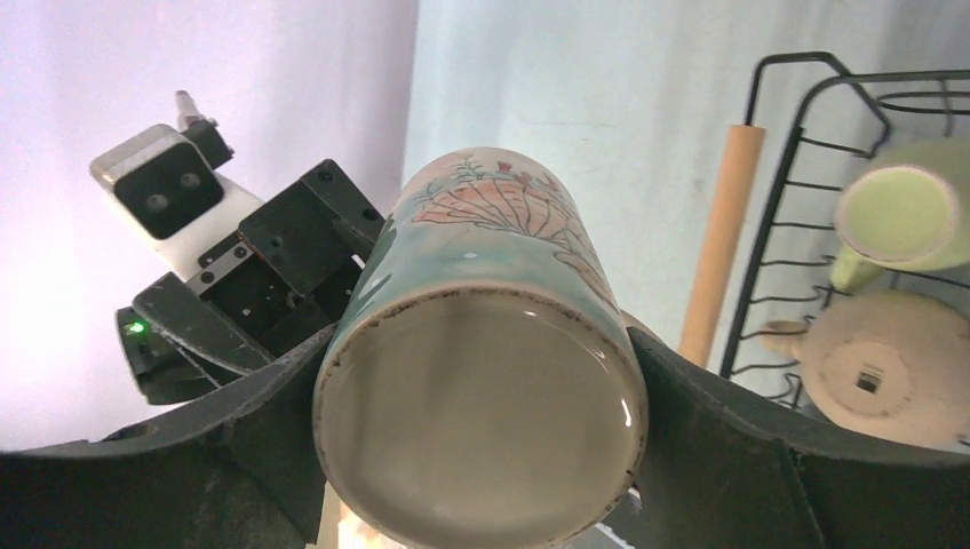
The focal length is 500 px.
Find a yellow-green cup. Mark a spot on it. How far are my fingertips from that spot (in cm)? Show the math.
Where the fingertips would meet: at (483, 330), depth ≈ 14.9 cm
Yellow-green cup: at (904, 205), depth ≈ 26.9 cm
Forward = object depth - fingertip depth = 26.9 - 14.9 = 12.0 cm
Right of the fingertips ≈ 23.1 cm
Down from the fingertips ≈ -5.5 cm
Total distance = sqrt(forward^2 + right^2 + down^2) = sqrt(12.0^2 + 23.1^2 + (-5.5)^2) = 26.6 cm
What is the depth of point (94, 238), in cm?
62.9
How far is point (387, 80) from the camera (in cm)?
84.2
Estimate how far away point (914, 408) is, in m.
0.28
